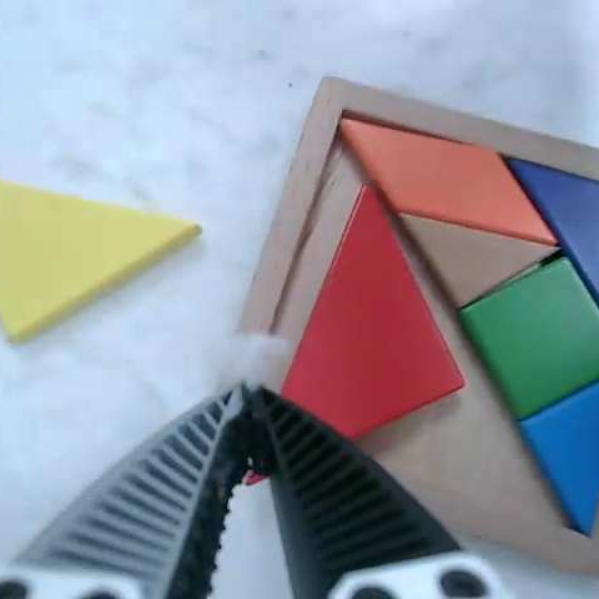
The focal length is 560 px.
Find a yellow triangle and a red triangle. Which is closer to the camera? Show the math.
Yellow triangle: pixel (48, 250), depth ≈ 18.5 cm
Red triangle: pixel (372, 361), depth ≈ 16.2 cm
Compare the depths: 16.2 < 18.5
Answer: red triangle
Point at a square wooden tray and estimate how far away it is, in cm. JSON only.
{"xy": [483, 496], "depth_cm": 15.9}
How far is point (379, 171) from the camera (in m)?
0.171
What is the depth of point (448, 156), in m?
0.169
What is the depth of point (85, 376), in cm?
17.9
